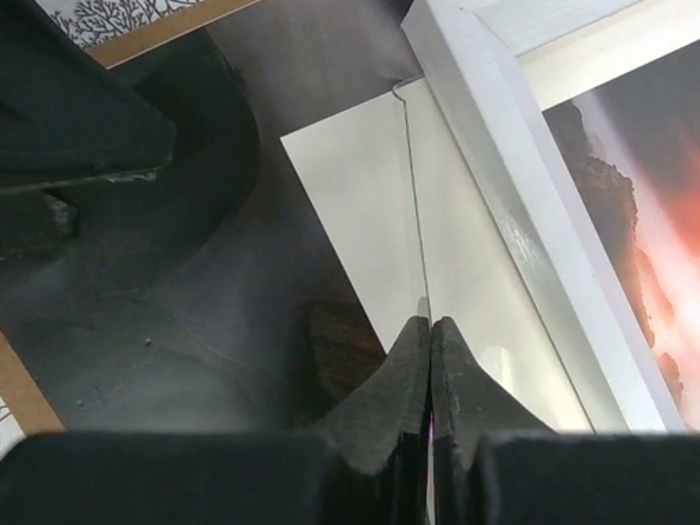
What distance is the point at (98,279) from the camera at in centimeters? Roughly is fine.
~17 cm
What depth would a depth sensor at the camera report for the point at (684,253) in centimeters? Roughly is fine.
~20 cm
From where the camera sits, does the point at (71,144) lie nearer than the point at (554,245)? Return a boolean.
True
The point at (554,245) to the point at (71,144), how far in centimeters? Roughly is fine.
~12 cm
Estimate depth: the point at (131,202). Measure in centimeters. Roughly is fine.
~18 cm
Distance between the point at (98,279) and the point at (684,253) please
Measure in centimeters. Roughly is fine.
~19 cm
